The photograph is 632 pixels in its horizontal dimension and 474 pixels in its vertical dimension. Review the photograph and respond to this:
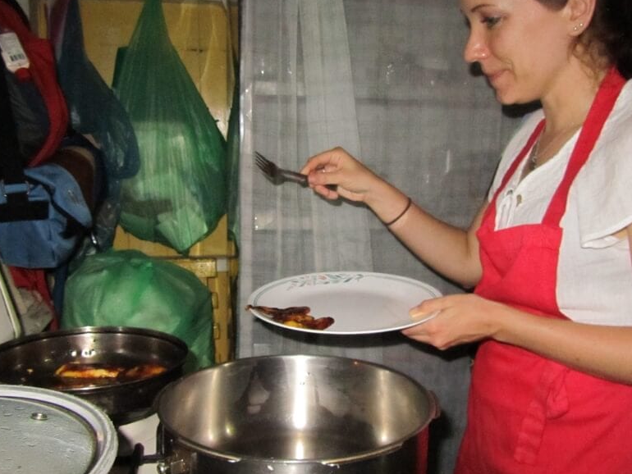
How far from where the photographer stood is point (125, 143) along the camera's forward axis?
6.92 ft

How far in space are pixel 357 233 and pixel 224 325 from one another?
974mm

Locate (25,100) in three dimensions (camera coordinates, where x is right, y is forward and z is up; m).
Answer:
(-0.78, 1.70, 0.37)

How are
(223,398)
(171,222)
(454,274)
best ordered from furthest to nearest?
(171,222) → (454,274) → (223,398)

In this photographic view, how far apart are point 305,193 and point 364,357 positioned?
1.78 feet

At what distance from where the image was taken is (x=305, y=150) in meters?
1.82

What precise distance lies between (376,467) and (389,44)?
1.40 meters

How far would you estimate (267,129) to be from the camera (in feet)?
5.87

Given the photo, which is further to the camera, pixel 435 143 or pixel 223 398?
pixel 435 143

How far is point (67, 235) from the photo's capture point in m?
1.76

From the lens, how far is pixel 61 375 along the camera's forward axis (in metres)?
1.18

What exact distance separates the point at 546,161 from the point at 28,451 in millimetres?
961

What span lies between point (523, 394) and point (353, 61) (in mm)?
1107

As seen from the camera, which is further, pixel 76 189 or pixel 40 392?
pixel 76 189

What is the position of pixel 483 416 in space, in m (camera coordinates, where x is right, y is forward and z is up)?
(0.33, 1.20, -0.36)

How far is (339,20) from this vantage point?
177 centimetres

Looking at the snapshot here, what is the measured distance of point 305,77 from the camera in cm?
178

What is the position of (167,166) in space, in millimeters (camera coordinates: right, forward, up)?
(-515, 2164, 244)

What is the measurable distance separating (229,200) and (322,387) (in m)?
1.23

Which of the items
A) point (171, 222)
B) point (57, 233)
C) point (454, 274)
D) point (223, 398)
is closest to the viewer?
point (223, 398)

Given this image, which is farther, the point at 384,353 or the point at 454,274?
the point at 384,353

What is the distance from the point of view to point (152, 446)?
1.06 m

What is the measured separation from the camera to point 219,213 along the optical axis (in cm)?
227
